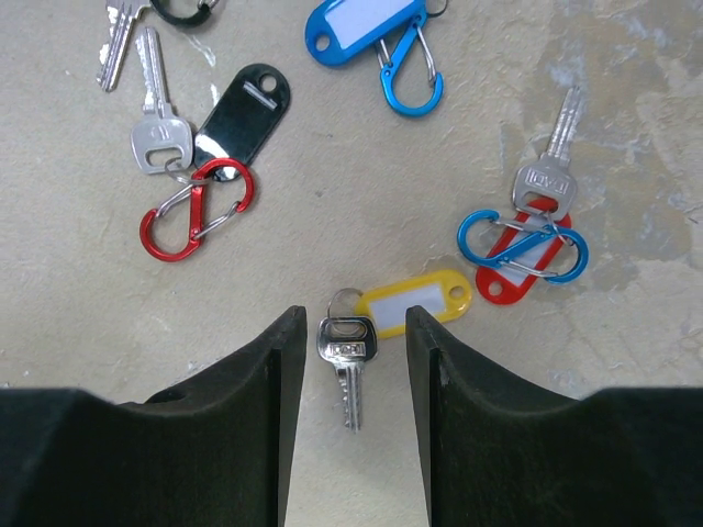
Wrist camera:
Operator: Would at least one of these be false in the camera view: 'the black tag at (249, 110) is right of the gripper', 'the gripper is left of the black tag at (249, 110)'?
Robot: Yes.
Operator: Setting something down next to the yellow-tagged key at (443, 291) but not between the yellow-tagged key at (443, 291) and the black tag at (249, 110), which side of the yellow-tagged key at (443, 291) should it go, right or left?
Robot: Right.
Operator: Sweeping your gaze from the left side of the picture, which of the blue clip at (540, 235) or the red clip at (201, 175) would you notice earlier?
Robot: The red clip.
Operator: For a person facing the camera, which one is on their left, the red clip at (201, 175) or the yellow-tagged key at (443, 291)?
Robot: The yellow-tagged key.
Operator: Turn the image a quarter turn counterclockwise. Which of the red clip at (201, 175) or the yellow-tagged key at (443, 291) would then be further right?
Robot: The yellow-tagged key.
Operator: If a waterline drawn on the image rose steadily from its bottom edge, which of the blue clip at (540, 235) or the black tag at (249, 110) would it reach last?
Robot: The black tag.
